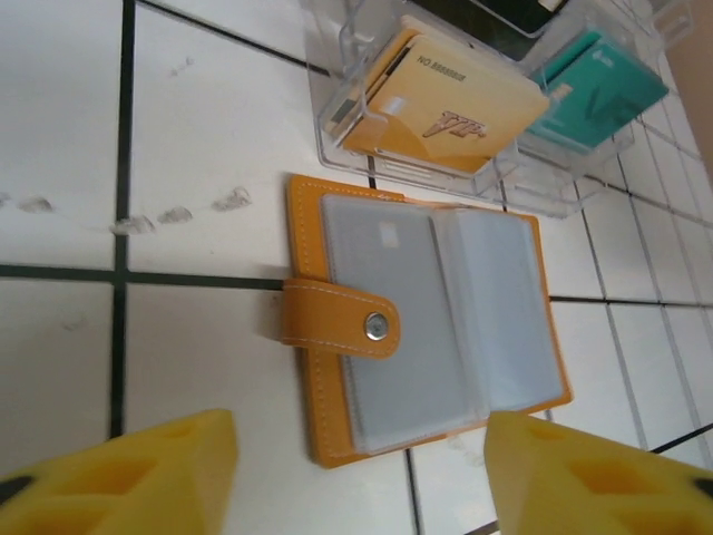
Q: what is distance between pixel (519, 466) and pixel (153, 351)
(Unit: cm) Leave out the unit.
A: 9.8
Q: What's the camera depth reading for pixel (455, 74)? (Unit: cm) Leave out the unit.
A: 17.0
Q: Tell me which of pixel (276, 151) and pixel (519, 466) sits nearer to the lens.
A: pixel (519, 466)
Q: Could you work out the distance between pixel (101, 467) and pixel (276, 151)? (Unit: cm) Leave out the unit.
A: 12.5
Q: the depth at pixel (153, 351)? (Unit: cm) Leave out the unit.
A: 12.4
